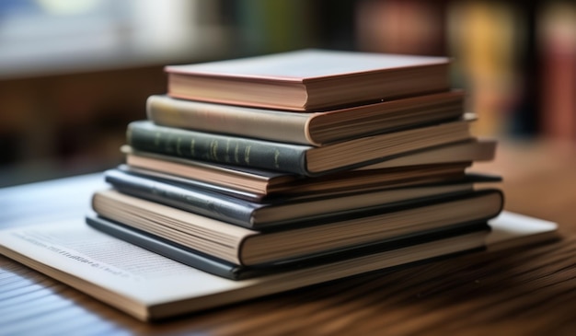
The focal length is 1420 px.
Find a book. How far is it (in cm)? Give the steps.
Position in the image: (296, 234)
Edges: (100, 214), (501, 209)
Apparent span = √((501 - 100)² + (214 - 209)²) = 401 px
True span ≈ 26.4 cm
Depth = focal length · true span / apparent span = 1420 · 26.4 / 401 = 93.5 cm
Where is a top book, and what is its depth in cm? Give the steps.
Position in the image: (308, 79)
Edges: (170, 85), (446, 74)
Apparent span = √((446 - 170)² + (85 - 74)²) = 276 px
True span ≈ 18.7 cm
Depth = focal length · true span / apparent span = 1420 · 18.7 / 276 = 96.2 cm
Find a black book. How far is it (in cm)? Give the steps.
Position in the image: (279, 266)
Edges: (94, 227), (483, 247)
Apparent span = √((483 - 94)² + (247 - 227)²) = 390 px
True span ≈ 25.7 cm
Depth = focal length · true span / apparent span = 1420 · 25.7 / 390 = 93.6 cm
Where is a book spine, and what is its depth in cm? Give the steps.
Position in the image: (218, 148)
Edges: (126, 135), (305, 161)
Apparent span = √((305 - 126)² + (161 - 135)²) = 181 px
True span ≈ 12.0 cm
Depth = focal length · true span / apparent span = 1420 · 12.0 / 181 = 94.1 cm
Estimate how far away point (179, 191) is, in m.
0.956
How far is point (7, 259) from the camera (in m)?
1.001
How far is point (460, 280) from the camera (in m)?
0.932
